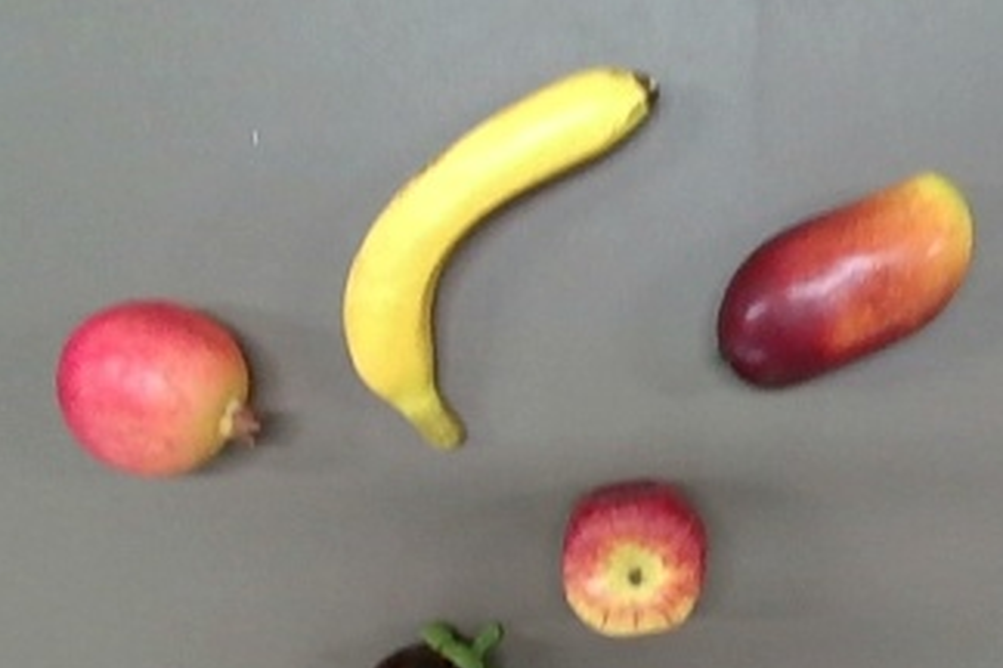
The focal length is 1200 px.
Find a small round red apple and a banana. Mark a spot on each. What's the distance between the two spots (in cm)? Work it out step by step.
Small round red apple: at (633, 545), depth ≈ 51.7 cm
Banana: at (564, 125), depth ≈ 50.2 cm
Offset across the image ≈ 18.0 cm
Depth offset = 51.7 - 50.2 = 1.5 cm
Total distance = √(offset across the image² + depth offset²) = √(18.0² + 1.5²) = 18.1 cm
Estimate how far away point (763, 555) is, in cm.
57.8
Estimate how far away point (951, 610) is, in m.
0.582
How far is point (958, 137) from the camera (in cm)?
53.5
